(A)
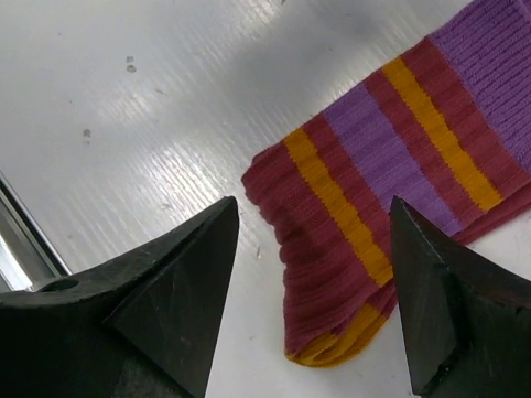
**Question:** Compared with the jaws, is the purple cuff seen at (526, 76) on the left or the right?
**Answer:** Should be right.

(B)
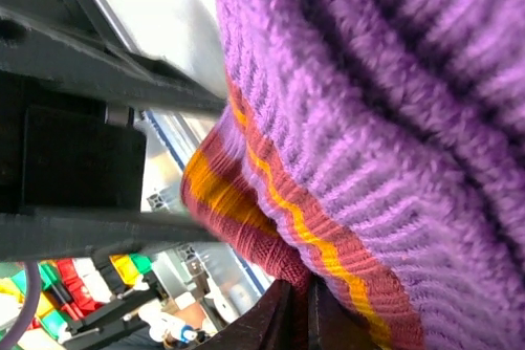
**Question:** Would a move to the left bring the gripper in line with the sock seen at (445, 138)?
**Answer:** No

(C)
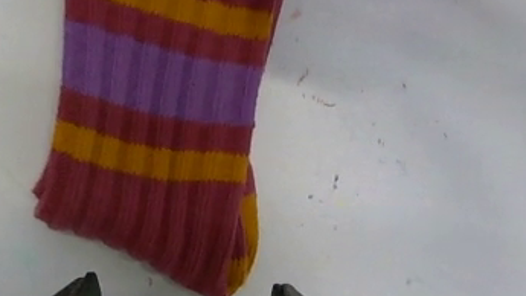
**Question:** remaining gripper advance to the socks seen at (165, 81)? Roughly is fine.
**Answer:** Something like 10 centimetres.

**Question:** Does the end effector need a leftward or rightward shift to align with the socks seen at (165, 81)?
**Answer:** Should be left.

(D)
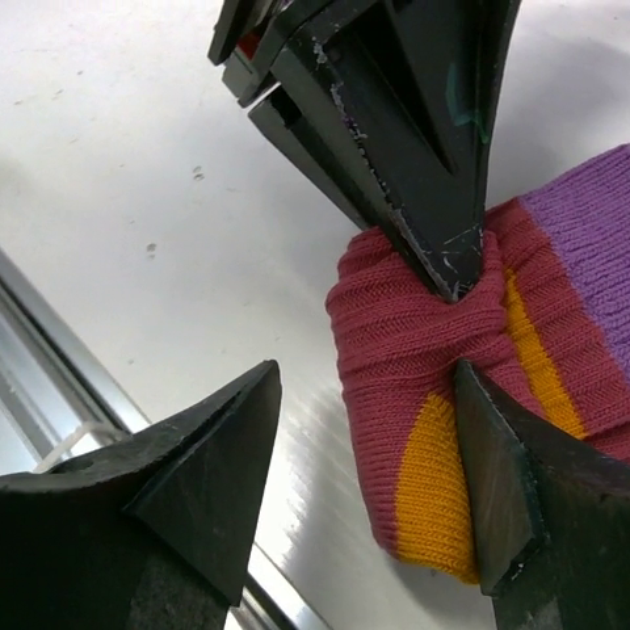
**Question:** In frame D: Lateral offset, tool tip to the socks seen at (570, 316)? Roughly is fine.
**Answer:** Roughly 6 centimetres to the right for the socks seen at (570, 316).

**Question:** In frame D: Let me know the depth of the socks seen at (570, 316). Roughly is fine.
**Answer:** I'd say 15 centimetres.

